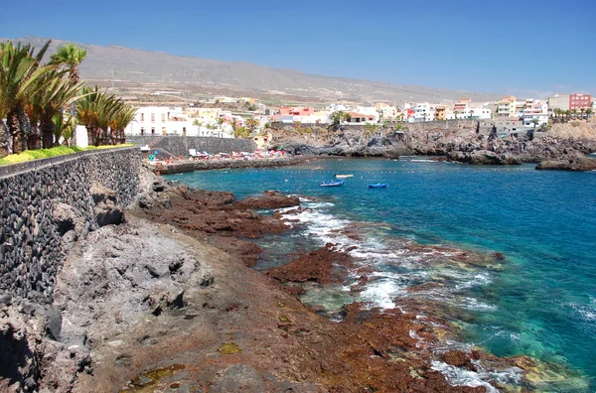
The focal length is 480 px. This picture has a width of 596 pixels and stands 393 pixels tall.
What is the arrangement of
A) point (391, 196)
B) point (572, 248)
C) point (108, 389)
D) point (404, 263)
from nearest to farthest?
point (108, 389), point (404, 263), point (572, 248), point (391, 196)

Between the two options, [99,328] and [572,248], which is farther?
[572,248]

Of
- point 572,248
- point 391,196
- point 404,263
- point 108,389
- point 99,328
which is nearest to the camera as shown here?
point 108,389

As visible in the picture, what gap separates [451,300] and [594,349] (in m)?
5.25

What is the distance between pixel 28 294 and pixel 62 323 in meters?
1.16

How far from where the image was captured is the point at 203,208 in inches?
1538

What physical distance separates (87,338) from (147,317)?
196cm

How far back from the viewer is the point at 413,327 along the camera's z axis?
16906 millimetres

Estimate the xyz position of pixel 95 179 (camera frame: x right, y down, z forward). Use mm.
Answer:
(-10781, -927, 25391)

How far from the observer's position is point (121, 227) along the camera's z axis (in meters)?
18.7

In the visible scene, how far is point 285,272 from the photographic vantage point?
2273 centimetres

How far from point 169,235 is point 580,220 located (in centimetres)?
3429

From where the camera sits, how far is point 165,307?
49.6 ft

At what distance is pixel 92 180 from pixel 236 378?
17.0 m

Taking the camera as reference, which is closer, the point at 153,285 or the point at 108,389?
the point at 108,389

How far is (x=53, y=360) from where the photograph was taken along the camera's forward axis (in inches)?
412

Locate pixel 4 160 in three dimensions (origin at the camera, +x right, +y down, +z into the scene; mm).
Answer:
(-9292, -1148, 15070)

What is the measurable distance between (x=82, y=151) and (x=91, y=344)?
14.6 metres

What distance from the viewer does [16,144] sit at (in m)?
19.9

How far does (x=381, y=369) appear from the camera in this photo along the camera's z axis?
13.6m

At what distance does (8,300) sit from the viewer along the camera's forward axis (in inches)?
409

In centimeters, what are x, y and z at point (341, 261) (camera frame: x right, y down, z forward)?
(227, 342, 2503)

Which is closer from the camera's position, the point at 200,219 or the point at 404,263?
the point at 404,263
